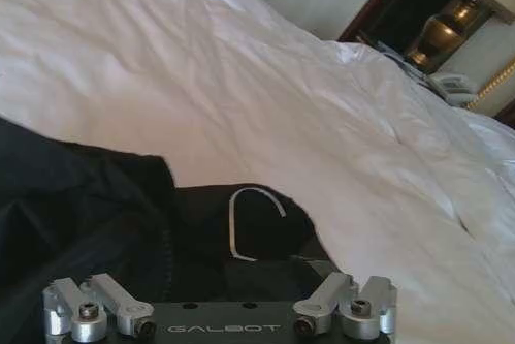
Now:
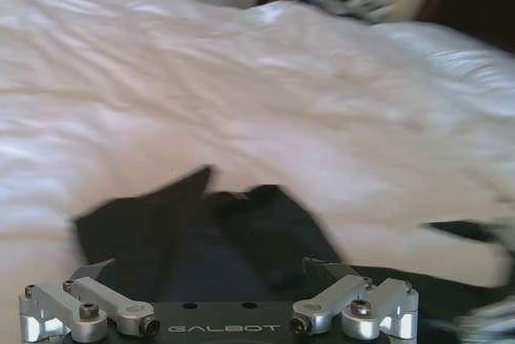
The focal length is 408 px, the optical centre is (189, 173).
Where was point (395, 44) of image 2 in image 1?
[471, 134]
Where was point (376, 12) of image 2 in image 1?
[457, 96]
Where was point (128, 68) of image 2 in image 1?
[167, 37]
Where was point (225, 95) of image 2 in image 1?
[263, 108]
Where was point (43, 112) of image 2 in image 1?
[37, 36]
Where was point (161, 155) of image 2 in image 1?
[153, 140]
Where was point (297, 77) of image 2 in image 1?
[352, 124]
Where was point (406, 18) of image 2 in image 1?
[487, 113]
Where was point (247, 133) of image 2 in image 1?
[269, 158]
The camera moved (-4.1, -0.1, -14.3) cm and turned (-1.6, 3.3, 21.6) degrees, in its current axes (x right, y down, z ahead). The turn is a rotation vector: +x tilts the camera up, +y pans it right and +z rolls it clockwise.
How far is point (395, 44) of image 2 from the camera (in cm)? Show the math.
In image 1: (471, 134)
Lens distortion: small
With the camera's turn undone = (471, 134) rotated by (1.6, -3.3, -21.6) degrees = (405, 30)
Shift in y = 30 − 44 = -14 px
Pixels from centre = 30 − 173 = -143 px
Depth = (focal length × move down − pixels from centre × move ahead) ÷ shift = (408 × (-0.1) − (-143) × (-14.3)) ÷ (-14) = (-40.8 − 2044.9) ÷ (-14) = -2085.7 ÷ (-14) = 149.0 cm
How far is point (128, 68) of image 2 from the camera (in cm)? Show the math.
In image 1: (167, 37)
Lens distortion: small
With the camera's turn undone = (167, 37) rotated by (1.6, -3.3, -21.6) degrees = (92, 46)
Shift in x = 92 − 128 = -36 px
Pixels from centre = 92 − 189 = -97 px
Depth = (focal length × move right − pixels from centre × move ahead) ÷ shift = (408 × (-4.1) − (-97) × (-14.3)) ÷ (-36) = (-1672.8 − 1387.1) ÷ (-36) = -3059.9 ÷ (-36) = 85.0 cm
